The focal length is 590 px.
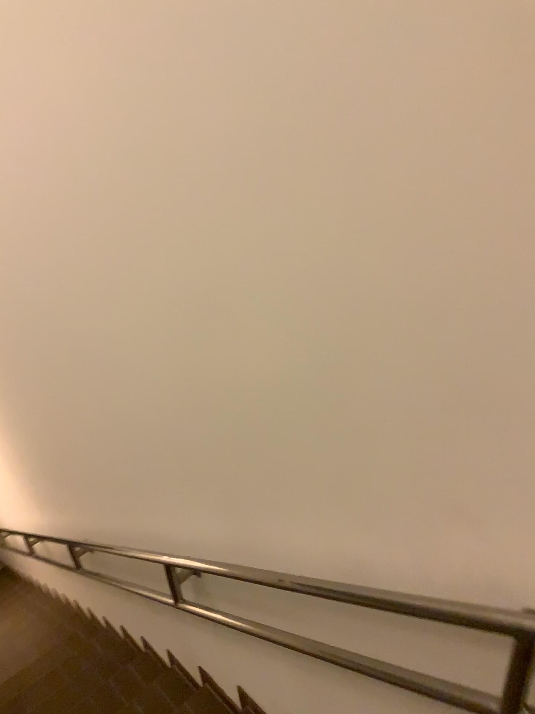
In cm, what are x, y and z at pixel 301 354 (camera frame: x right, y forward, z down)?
(6, 102, 1)

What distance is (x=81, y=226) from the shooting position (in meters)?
1.49

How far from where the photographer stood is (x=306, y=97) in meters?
0.78

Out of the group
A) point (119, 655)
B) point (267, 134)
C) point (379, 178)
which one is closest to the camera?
point (379, 178)

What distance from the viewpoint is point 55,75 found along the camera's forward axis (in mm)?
1264

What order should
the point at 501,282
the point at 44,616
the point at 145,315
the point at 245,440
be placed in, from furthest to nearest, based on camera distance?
the point at 44,616 > the point at 145,315 > the point at 245,440 > the point at 501,282

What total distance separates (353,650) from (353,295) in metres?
0.81

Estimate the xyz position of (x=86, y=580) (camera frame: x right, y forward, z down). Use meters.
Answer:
(-1.06, 3.49, 1.36)

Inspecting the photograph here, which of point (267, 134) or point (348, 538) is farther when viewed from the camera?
point (348, 538)

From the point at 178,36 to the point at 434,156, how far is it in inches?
19.3

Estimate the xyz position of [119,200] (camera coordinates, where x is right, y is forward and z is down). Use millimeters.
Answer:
(-316, 1281, -320)

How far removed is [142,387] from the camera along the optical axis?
1622mm

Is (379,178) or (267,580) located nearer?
(379,178)

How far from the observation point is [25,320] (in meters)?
2.25

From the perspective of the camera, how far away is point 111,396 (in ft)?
6.03

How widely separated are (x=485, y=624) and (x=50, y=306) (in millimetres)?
1560

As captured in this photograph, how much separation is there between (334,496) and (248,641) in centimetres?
98

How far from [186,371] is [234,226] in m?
0.47

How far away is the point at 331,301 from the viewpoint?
905mm

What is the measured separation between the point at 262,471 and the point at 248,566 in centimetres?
42

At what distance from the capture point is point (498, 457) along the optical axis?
783 millimetres

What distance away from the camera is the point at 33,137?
1476 mm

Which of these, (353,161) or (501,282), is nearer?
(501,282)
